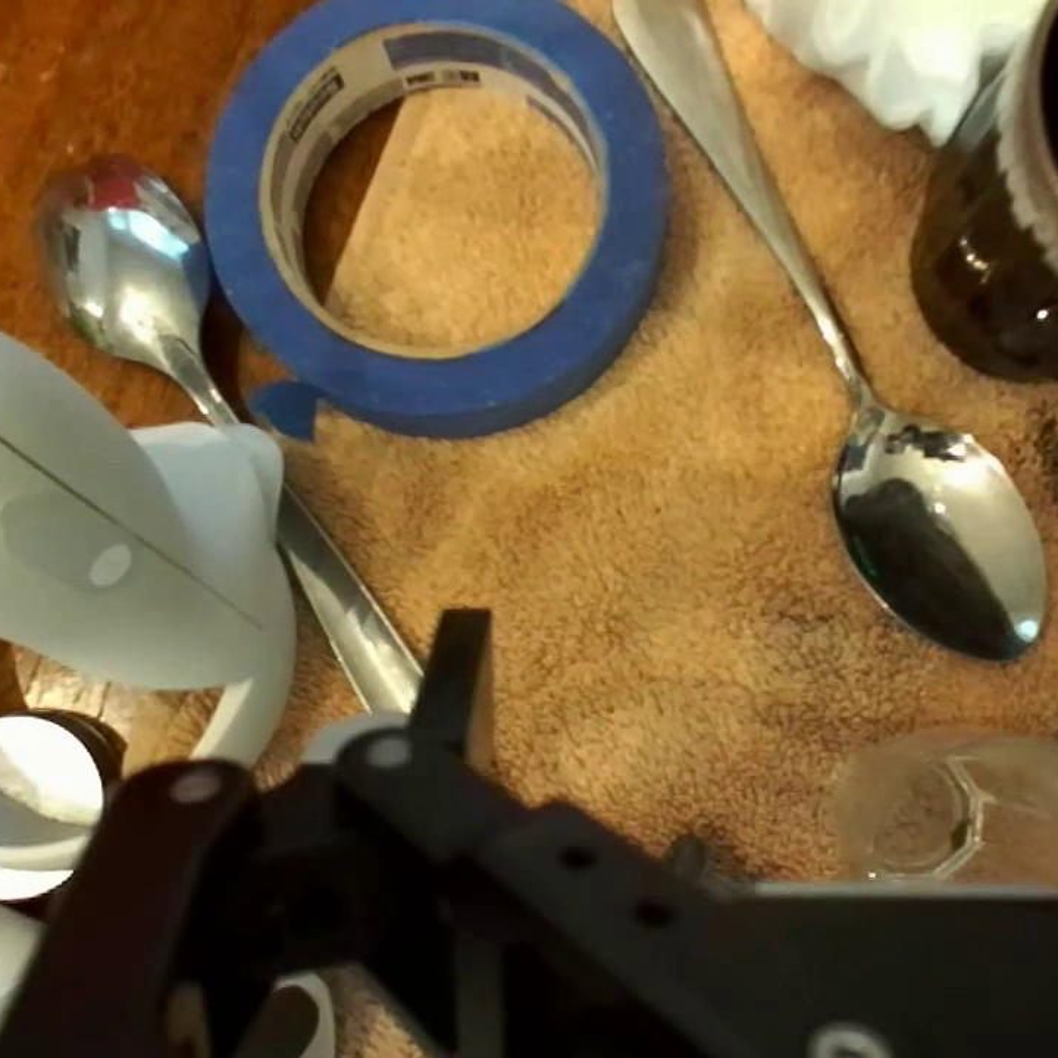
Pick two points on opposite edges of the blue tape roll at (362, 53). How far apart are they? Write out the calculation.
True size ≈ 10.7 cm
Edge pixels: (204, 218), (666, 218)
Size in pixels = 666 - 204 = 462 px
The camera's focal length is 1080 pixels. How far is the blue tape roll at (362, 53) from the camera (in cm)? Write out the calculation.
Depth = focal length * true size / size in pixels = 1080 * 10.7 / 462 = 25.0 cm
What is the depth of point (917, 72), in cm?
22.8
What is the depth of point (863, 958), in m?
0.085
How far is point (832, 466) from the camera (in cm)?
26.9
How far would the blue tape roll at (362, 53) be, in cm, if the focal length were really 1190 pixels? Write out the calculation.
Depth = focal length * true size / size in pixels = 1190 * 10.7 / 462 = 27.6 cm
